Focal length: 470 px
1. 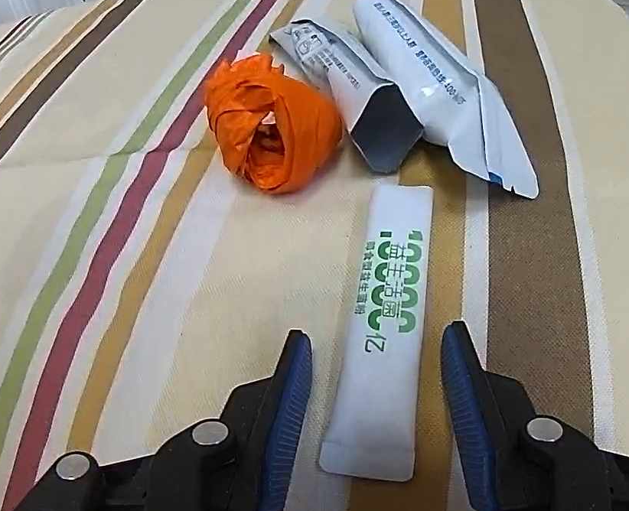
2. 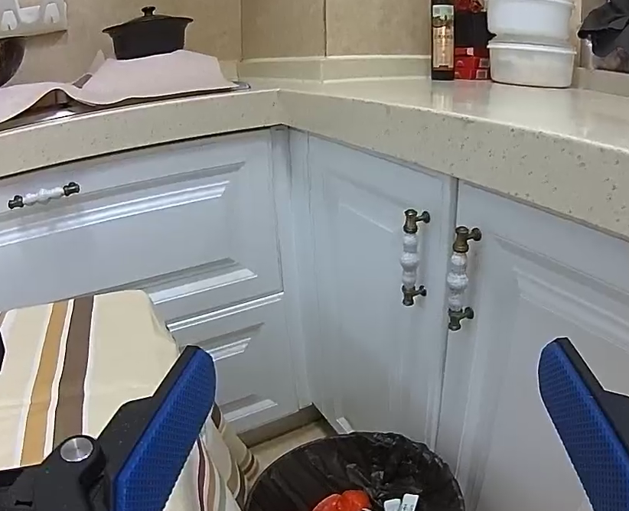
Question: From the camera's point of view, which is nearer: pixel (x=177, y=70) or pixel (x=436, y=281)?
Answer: pixel (x=436, y=281)

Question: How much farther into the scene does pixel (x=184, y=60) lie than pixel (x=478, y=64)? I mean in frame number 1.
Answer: approximately 4.6 centimeters

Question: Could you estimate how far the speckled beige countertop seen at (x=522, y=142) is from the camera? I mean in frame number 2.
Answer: approximately 33.6 centimeters

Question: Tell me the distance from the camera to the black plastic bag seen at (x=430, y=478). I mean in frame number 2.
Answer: approximately 57.4 centimeters

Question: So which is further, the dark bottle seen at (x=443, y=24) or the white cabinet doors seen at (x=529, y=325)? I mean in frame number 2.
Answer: the dark bottle

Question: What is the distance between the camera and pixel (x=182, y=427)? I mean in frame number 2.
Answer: approximately 10.2 centimeters

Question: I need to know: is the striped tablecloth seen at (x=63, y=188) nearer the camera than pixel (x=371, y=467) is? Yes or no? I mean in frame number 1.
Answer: no

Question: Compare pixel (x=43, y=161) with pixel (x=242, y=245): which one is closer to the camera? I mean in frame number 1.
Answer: pixel (x=242, y=245)

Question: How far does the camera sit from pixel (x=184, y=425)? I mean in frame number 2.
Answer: approximately 10.3 centimeters

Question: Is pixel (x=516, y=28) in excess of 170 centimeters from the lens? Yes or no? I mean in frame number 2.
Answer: no

